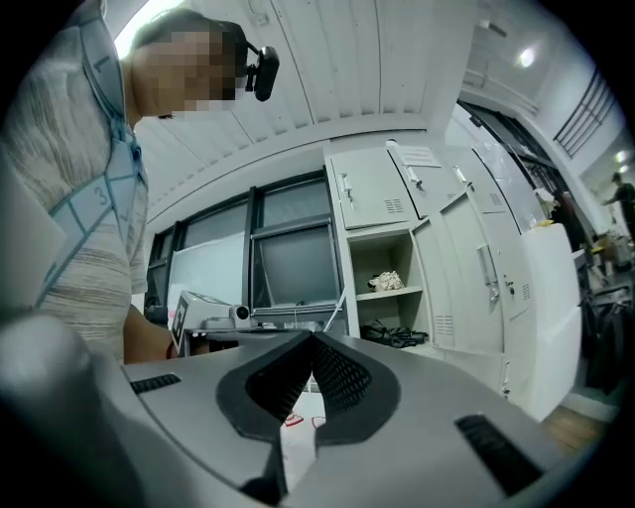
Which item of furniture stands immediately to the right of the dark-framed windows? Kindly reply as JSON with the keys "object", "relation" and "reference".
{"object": "pale locker cabinet", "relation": "next to", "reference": "dark-framed windows"}
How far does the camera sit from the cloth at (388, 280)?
53.2 centimeters
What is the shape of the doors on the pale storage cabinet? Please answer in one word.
Rectangular
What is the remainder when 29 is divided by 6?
The remainder is 5.
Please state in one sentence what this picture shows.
A wide-angle view from a gripper shows its dark textured jaws in the foreground, a person wearing a head-mounted device on the left, and pale metal lockers and dark-framed windows in a white room behind.
